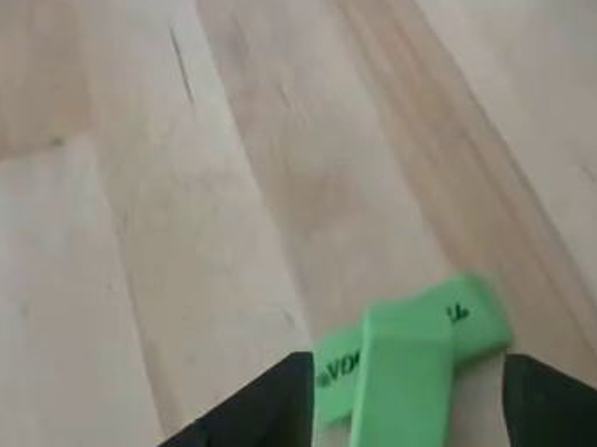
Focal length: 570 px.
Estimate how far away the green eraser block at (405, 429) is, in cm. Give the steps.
True span ≈ 2.3 cm
Opposite edges: (351, 423), (446, 434)
Span in pixels = √((446 - 351)² + (434 - 423)²) = 96 px
Depth = focal length × true span / span in pixels = 570 × 2.3 / 96 = 13.7 cm
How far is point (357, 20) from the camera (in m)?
0.200
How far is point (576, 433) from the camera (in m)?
0.077
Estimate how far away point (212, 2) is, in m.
0.207
